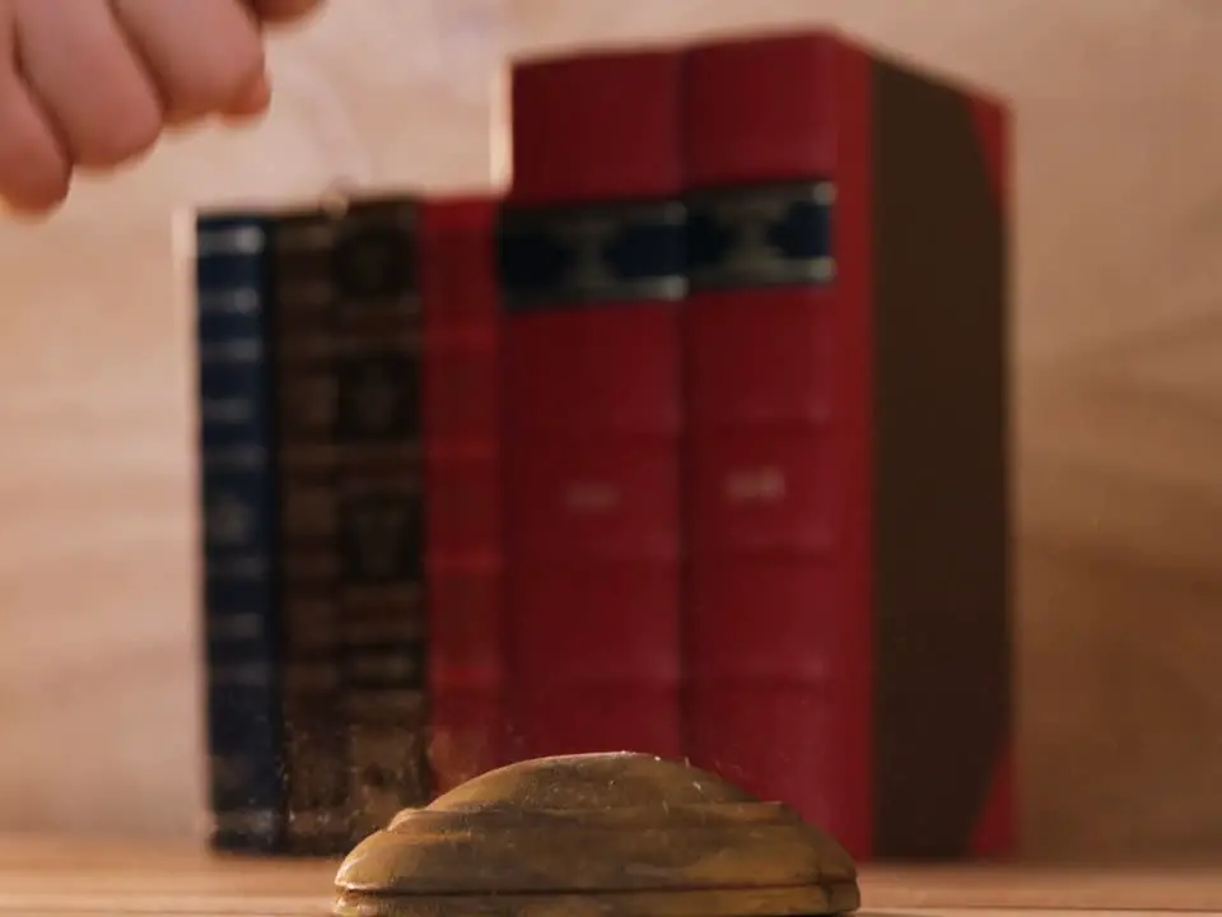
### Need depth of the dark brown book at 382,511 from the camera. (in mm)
1135

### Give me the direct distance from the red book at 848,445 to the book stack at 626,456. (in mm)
69

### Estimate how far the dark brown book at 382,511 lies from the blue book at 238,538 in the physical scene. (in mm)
49

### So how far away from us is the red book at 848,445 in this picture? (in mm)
1048

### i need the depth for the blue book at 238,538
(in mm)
1148

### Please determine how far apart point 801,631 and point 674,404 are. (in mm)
80

